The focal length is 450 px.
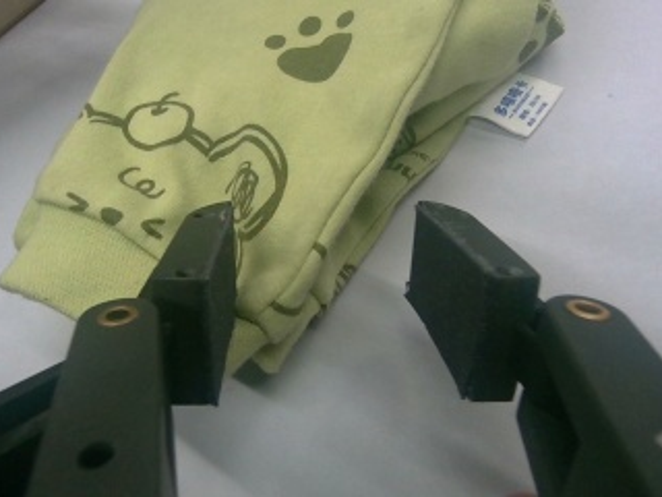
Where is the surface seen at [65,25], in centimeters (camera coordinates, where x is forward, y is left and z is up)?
(25.1, 15.7, 13.1)

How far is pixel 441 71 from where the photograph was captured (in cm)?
12.2

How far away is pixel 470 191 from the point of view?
13.2cm

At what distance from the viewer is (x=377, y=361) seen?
0.365 feet

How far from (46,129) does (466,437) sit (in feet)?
0.691

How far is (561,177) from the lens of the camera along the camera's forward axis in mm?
129

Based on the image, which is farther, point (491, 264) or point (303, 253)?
point (303, 253)

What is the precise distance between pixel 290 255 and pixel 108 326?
1.82 inches

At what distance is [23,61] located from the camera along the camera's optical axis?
0.239m

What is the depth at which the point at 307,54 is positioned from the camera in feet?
0.434

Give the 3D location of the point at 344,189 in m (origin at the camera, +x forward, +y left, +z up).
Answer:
(0.108, -0.003, 0.014)

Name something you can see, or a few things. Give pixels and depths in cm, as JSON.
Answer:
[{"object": "folded hem", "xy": [75, 266], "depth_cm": 10.3}, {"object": "white care label", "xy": [524, 104], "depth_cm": 14.6}]

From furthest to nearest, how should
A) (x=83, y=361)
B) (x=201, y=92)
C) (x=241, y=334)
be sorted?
(x=201, y=92) → (x=241, y=334) → (x=83, y=361)

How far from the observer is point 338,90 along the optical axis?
12.2cm

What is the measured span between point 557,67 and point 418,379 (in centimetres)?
11.4

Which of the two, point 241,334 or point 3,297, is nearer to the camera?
point 241,334

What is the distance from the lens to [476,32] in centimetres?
12.0

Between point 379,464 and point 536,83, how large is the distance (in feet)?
0.412
